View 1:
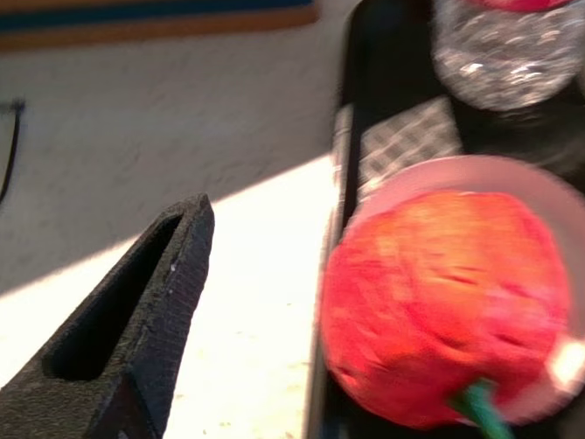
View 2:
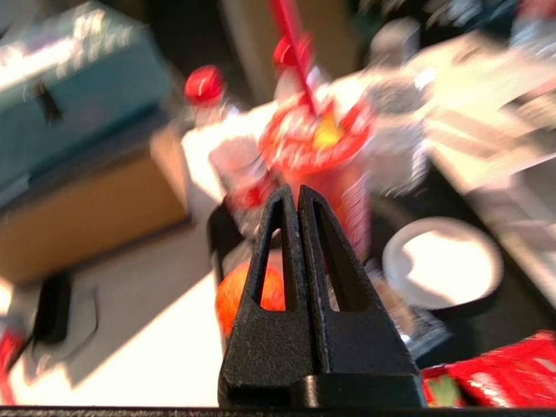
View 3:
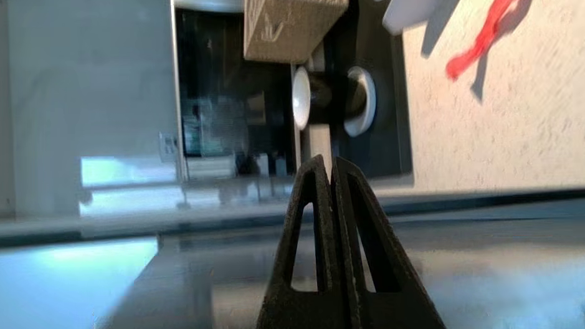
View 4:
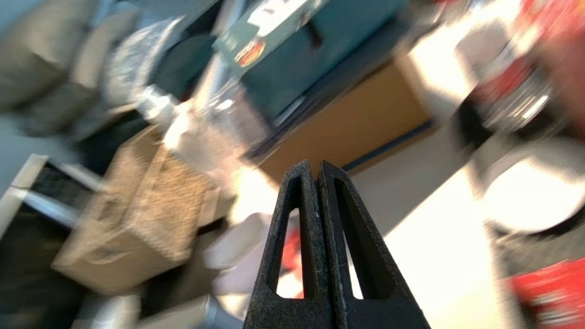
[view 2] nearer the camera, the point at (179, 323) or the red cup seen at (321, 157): the red cup seen at (321, 157)
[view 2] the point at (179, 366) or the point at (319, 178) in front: the point at (319, 178)
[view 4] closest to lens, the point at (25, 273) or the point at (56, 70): the point at (25, 273)
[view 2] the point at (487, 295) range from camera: 40.3 cm
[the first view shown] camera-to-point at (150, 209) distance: 30.0 cm
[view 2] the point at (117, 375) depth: 43.5 cm
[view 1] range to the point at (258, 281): 26.9 cm
